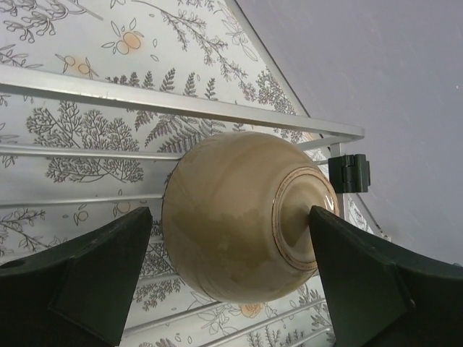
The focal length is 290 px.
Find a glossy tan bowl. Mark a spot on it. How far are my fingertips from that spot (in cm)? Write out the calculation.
Where the fingertips would meet: pixel (229, 213), depth ≈ 14.9 cm
Glossy tan bowl: pixel (241, 191), depth ≈ 13.5 cm
Forward = object depth - fingertip depth = 13.5 - 14.9 = -1.4 cm
Right of the fingertips ≈ 0.6 cm
Down from the fingertips ≈ -1.2 cm
Distance = √(forward² + right² + down²) = √((-1.4)² + 0.6² + (-1.2)²) = 1.9 cm
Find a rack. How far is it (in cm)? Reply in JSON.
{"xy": [17, 79], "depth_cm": 8.5}
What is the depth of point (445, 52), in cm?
23.2
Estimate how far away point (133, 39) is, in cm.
20.9
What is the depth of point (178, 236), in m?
0.148
